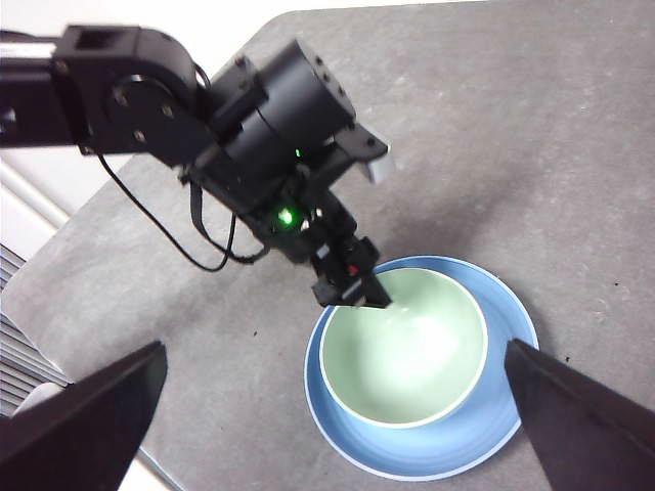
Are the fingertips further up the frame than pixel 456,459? Yes.
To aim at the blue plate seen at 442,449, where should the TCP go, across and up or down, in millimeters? Right 81mm, then down 204mm.
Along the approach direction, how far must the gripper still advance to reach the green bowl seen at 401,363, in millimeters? Approximately 239mm.
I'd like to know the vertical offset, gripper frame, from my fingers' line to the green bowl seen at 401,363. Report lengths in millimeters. Down 175mm.
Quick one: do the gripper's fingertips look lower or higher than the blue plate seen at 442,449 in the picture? Higher.
